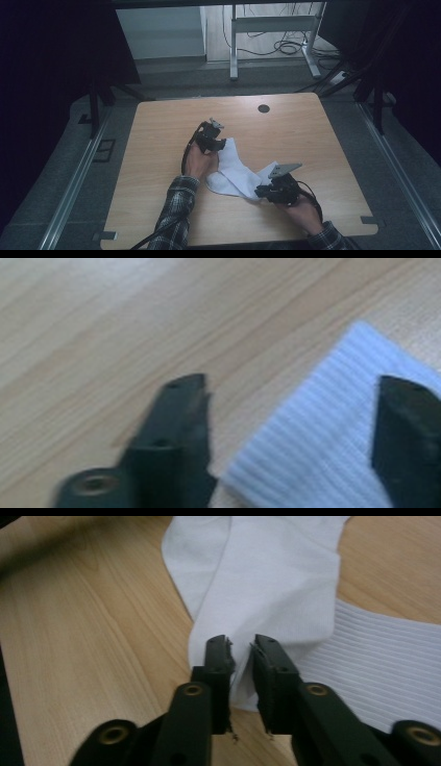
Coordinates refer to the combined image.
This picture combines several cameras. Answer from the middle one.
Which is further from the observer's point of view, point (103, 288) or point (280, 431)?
point (103, 288)

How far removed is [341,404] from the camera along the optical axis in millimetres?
132

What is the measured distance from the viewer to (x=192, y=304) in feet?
0.575

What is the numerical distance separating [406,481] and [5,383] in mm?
145

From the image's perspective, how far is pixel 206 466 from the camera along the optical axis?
0.103 metres

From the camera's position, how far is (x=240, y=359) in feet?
0.527

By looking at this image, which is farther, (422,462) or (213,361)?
(213,361)

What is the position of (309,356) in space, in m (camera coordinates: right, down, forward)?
(0.031, -0.009, 0.156)

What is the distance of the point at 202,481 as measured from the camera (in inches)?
3.83

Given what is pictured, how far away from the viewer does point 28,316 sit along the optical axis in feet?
0.611

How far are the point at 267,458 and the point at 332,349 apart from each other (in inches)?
1.86

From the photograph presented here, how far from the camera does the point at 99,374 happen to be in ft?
0.550

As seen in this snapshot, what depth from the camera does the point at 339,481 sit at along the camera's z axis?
13.1 centimetres

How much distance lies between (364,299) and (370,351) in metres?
0.030

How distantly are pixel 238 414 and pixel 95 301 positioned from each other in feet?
0.248

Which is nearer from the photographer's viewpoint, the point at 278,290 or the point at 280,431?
the point at 280,431

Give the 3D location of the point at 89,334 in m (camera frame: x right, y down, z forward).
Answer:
(-0.048, -0.017, 0.177)
